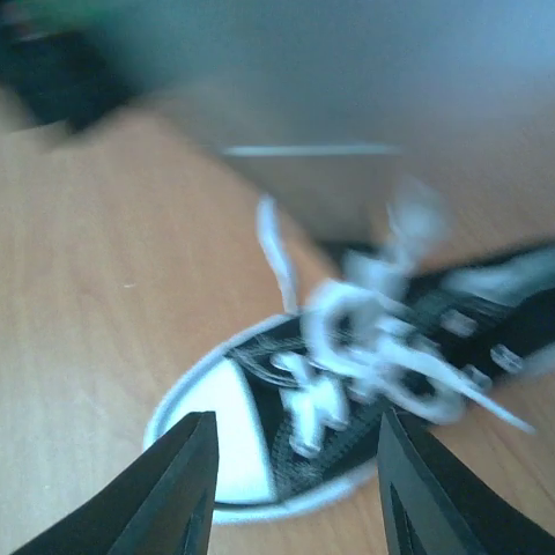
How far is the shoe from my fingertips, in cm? 11.2 cm
